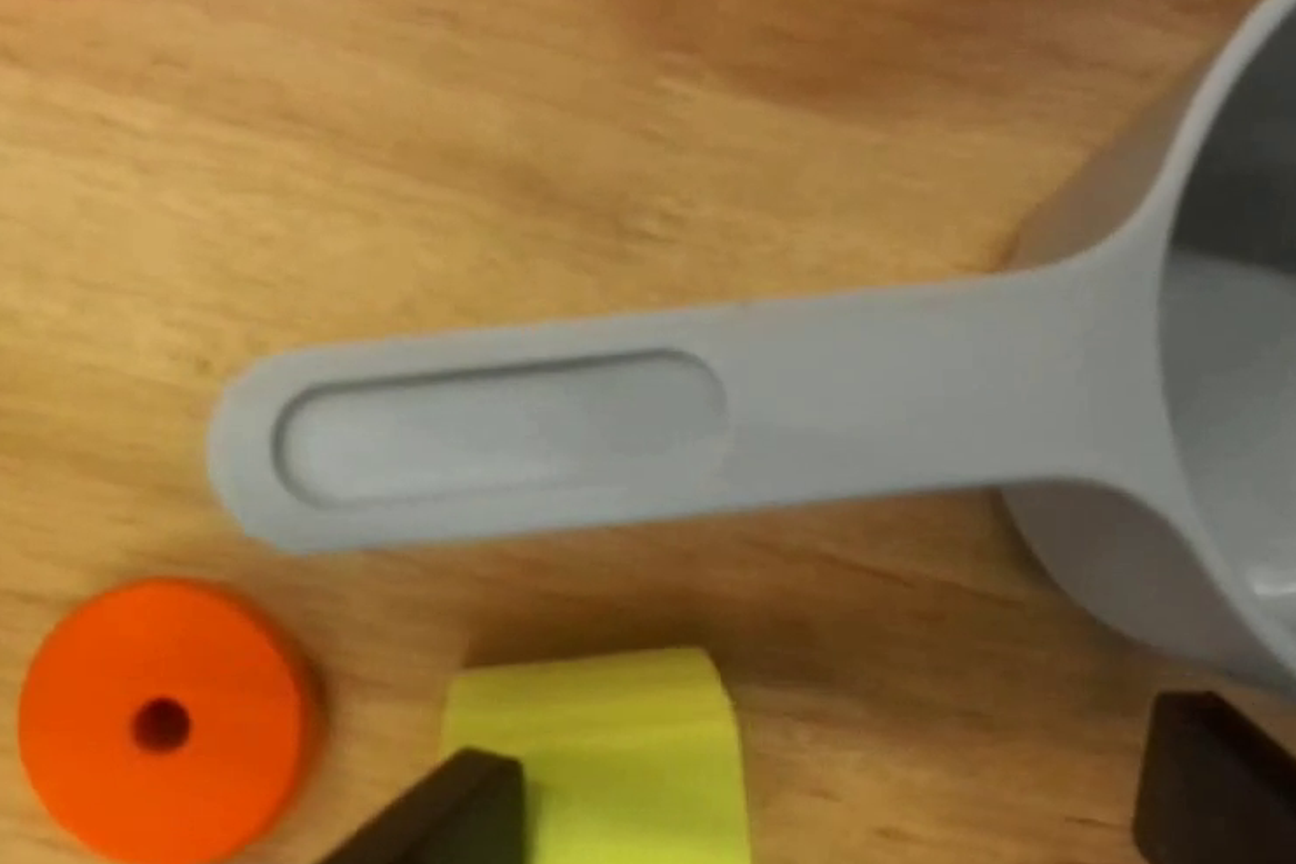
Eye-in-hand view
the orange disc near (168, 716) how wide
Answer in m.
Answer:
0.036m.
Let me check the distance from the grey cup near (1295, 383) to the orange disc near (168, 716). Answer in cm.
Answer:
15.7cm.
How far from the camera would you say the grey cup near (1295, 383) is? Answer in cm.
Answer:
17.5cm.
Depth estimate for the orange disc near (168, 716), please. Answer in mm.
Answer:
165mm.
